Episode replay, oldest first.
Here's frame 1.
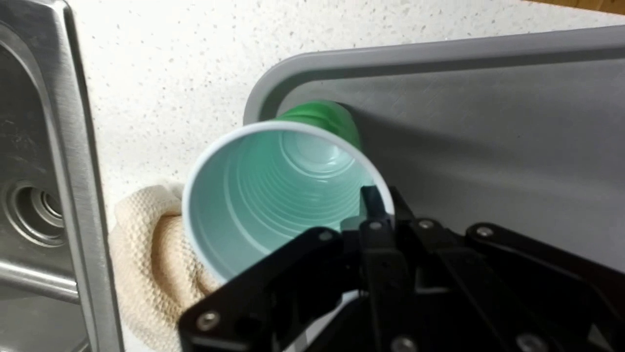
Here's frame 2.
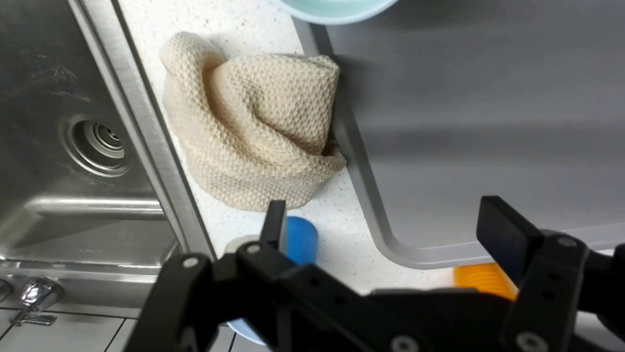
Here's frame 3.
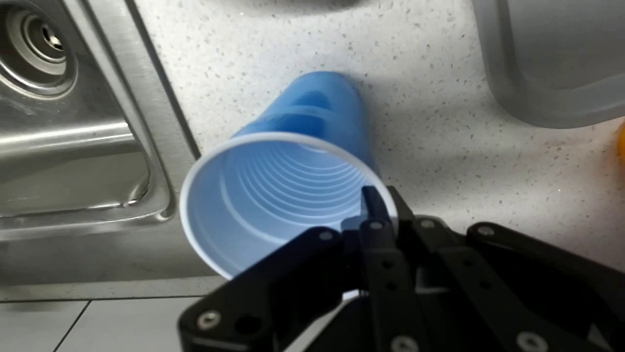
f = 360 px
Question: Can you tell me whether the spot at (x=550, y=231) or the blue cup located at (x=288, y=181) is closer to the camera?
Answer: blue cup located at (x=288, y=181)

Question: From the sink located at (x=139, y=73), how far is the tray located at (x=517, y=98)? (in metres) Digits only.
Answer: 0.253

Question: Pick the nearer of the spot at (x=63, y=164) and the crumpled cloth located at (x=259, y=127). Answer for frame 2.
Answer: crumpled cloth located at (x=259, y=127)

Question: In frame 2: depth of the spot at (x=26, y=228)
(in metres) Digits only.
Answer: 0.608

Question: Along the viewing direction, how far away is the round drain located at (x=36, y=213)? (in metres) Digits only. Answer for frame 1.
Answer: 0.573

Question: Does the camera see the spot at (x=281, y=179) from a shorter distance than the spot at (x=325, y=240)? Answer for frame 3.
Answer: No

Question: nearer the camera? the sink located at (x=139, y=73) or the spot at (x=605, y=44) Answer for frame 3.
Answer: spot at (x=605, y=44)

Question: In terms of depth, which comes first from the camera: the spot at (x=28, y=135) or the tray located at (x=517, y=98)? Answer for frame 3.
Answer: tray located at (x=517, y=98)

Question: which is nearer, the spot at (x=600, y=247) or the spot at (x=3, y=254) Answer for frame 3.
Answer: spot at (x=600, y=247)

